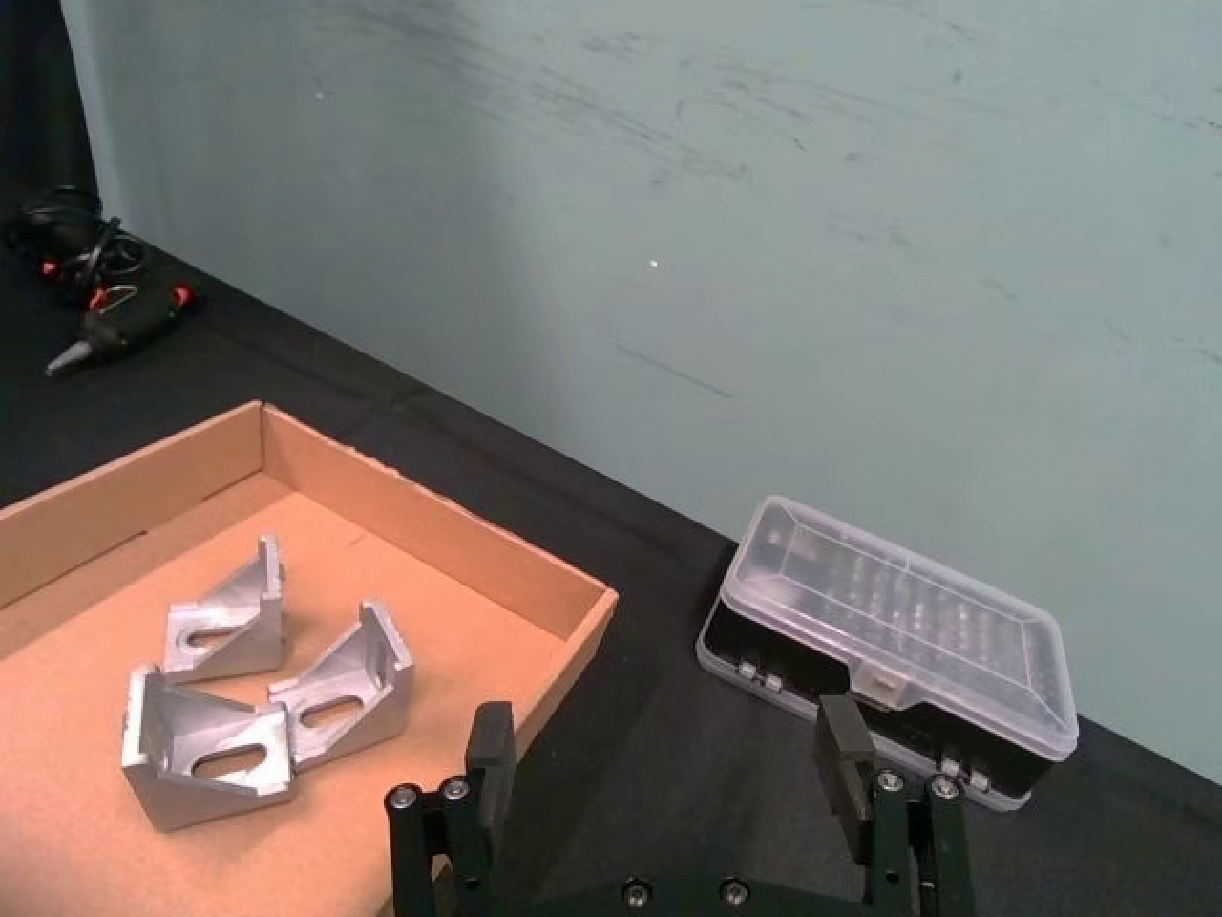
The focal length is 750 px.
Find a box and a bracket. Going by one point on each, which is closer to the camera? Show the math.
Box: pixel (825, 610), depth ≈ 32.7 cm
Bracket: pixel (367, 667), depth ≈ 28.2 cm
Comparison: 28.2 < 32.7
Closer: bracket
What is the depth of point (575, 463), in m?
0.451
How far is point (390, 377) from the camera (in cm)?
47.8
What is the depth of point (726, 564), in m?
0.411
